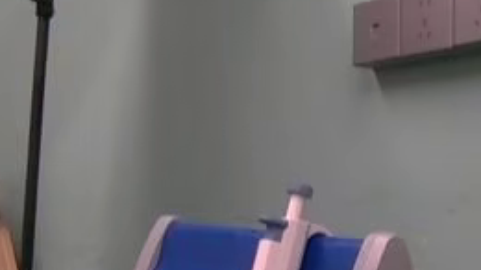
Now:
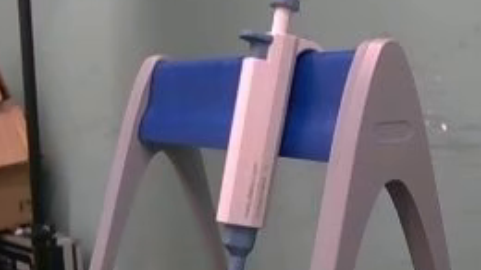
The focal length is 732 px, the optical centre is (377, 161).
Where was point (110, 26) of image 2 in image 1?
[108, 160]
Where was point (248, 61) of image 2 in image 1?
[264, 243]
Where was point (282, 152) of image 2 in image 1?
out of view
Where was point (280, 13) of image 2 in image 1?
[295, 200]
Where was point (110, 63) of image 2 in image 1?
[104, 195]
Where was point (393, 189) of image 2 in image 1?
out of view
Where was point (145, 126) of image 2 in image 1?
out of view
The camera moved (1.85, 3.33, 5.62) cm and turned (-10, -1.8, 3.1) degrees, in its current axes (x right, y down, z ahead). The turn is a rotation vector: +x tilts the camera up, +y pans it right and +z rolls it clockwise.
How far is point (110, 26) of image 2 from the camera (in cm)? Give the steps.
In image 1: (108, 160)
Lens distortion: small
Without the rotation = (108, 160) rotated by (10, 1.8, -3.1) degrees = (127, 46)
Shift in y = 46 - 26 = 20 px
Pixels from centre = 46 - 161 = -115 px
Depth = (focal length * move down - pixels from centre * move ahead) / shift = (732 * 3.33 - (-115) * 5.62) / 20 = (2437.56 - (-646.3)) / 20 = 3083.86 / 20 = 154.2 cm
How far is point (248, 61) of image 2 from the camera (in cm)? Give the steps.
In image 1: (264, 243)
Lens distortion: small
Without the rotation = (264, 243) rotated by (10, 1.8, -3.1) degrees = (289, 120)
Shift in y = 120 - 61 = 59 px
Pixels from centre = 120 - 161 = -41 px
Depth = (focal length * move down - pixels from centre * move ahead) / shift = (732 * 3.33 - (-41) * 5.62) / 59 = (2437.56 - (-230.42)) / 59 = 2667.98 / 59 = 45.2 cm
